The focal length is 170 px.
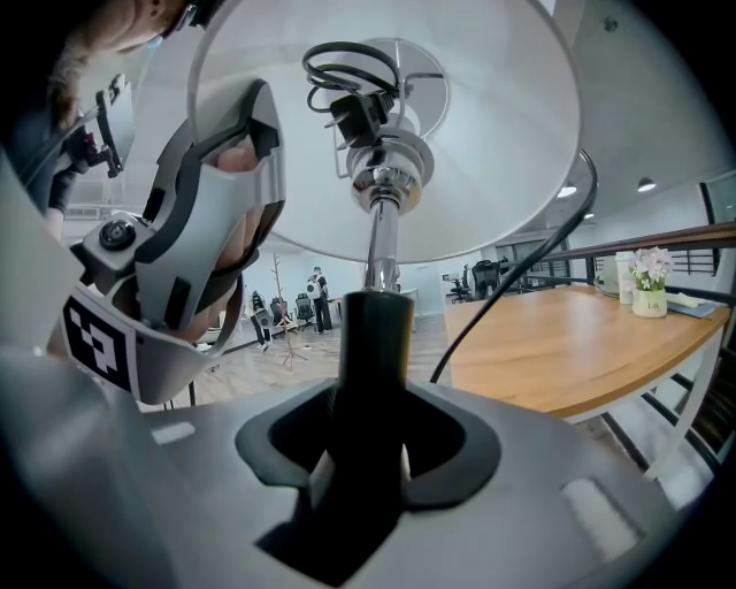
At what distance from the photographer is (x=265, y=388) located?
174.6 centimetres

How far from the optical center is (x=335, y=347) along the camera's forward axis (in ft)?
9.679

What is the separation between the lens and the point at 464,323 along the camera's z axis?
0.640m
